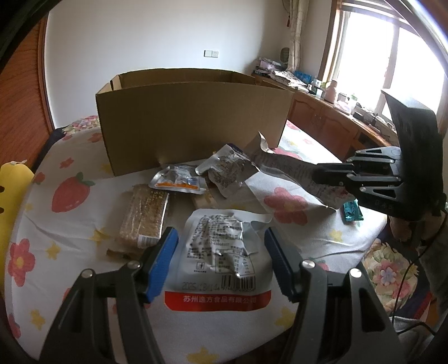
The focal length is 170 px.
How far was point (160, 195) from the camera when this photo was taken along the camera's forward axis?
0.18m

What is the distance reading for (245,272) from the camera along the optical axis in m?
0.09

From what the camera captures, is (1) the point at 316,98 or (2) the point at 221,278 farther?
(1) the point at 316,98

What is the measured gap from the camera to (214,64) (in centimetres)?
165.4

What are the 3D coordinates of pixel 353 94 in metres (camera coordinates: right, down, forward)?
(1.239, -0.878, 1.106)

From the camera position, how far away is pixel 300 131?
455 mm

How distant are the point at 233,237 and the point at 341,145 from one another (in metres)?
1.46

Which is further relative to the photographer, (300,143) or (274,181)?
(300,143)

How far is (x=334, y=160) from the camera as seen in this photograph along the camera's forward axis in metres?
0.36

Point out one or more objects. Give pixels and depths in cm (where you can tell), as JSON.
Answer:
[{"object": "red band", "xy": [218, 301]}, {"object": "small silver-orange packet", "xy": [177, 182], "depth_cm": 20.1}, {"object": "pouch", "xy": [285, 168], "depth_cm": 20.5}, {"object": "open cardboard box", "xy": [192, 121], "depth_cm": 22.0}, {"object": "teal wrapper", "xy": [352, 210], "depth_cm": 21.4}, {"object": "grain bar", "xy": [144, 215], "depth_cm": 15.6}]

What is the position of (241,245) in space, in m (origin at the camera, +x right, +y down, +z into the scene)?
(0.012, 0.038, 0.106)

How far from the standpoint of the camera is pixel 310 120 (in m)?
1.36

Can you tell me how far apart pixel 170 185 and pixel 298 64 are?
220.4 cm

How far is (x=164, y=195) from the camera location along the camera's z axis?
181 millimetres

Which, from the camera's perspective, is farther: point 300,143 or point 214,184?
point 300,143

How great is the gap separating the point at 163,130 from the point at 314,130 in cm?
153.8

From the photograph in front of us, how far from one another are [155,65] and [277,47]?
62.67 inches

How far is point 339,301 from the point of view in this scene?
0.06m
